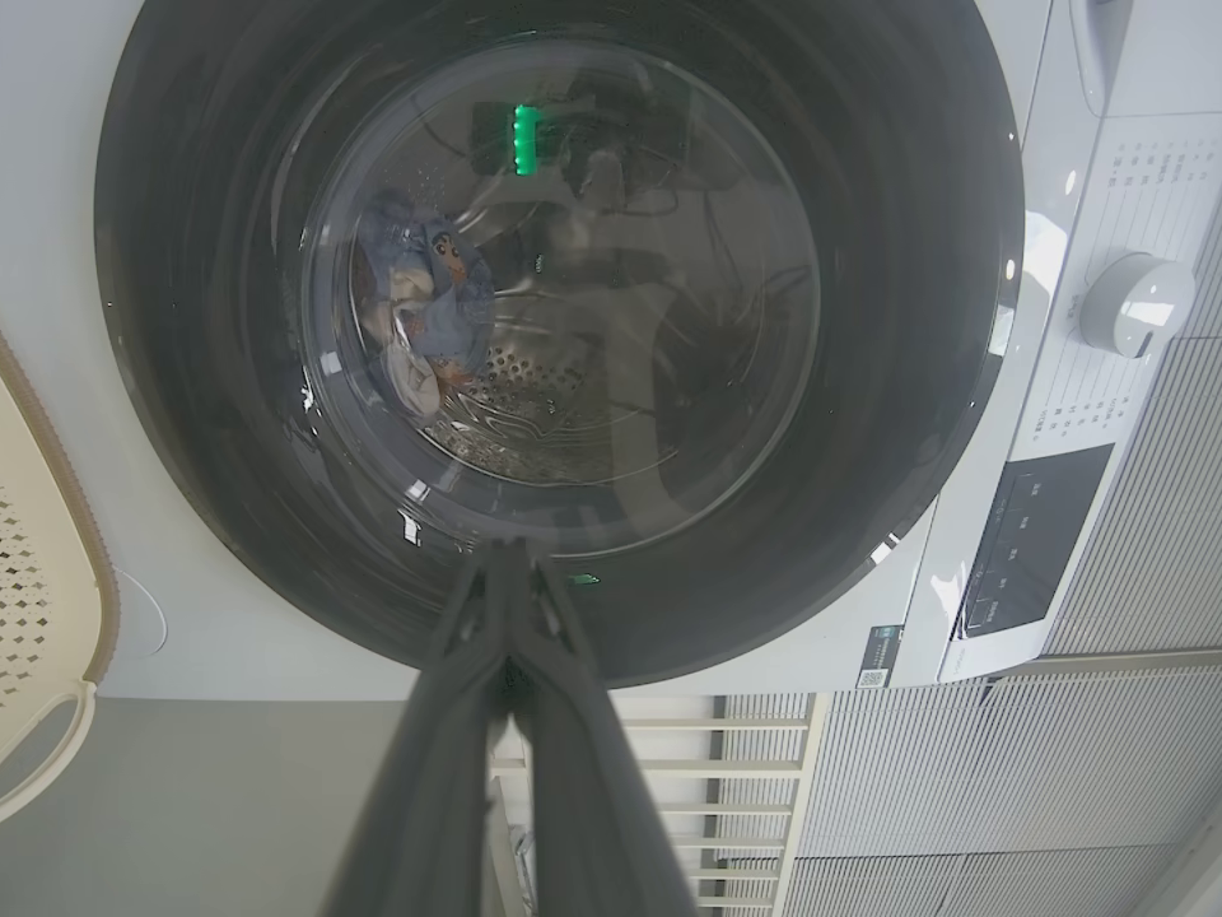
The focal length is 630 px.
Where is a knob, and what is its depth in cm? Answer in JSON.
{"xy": [1139, 297], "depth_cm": 33.2}
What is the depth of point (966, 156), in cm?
27.5
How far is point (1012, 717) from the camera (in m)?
1.701
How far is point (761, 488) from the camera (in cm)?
38.7
